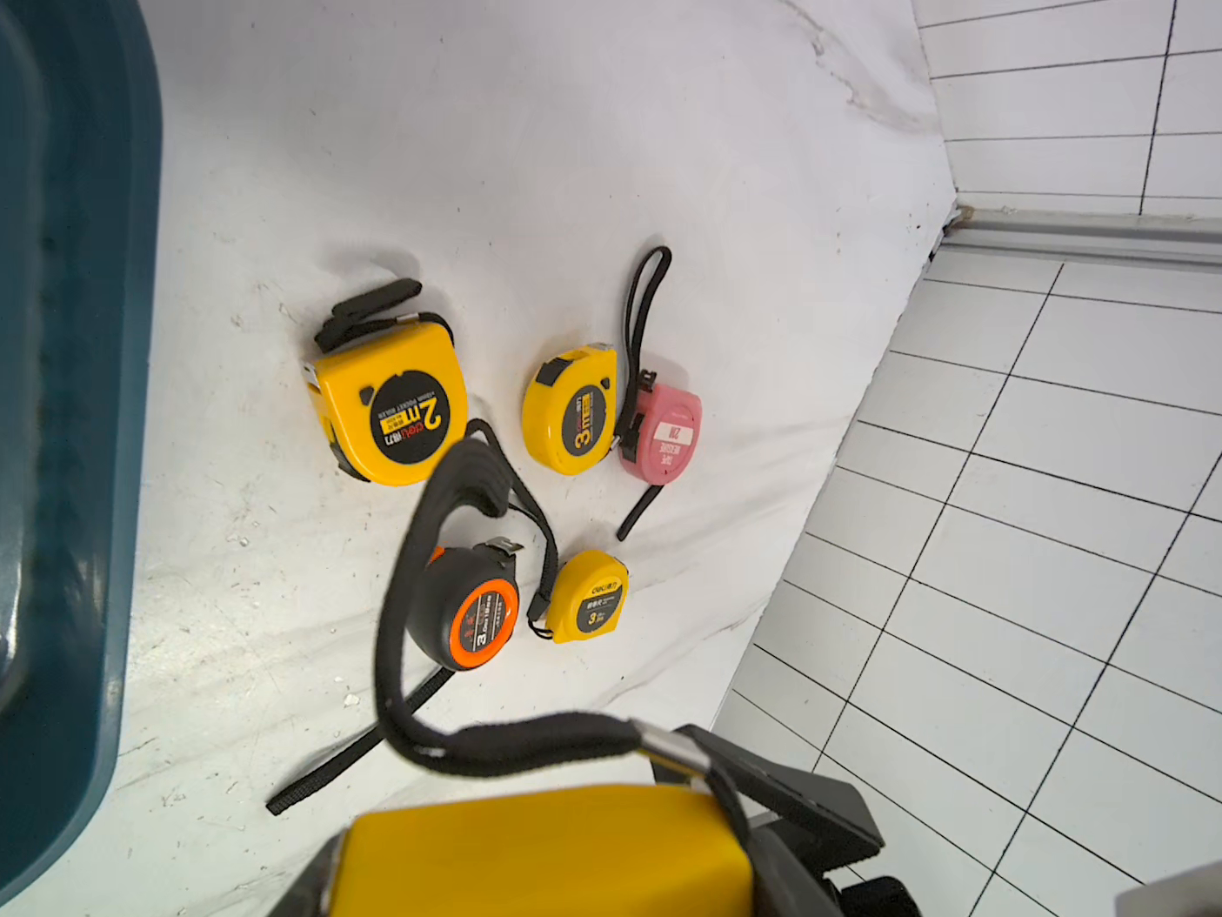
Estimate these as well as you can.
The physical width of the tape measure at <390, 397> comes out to 5.9 cm.
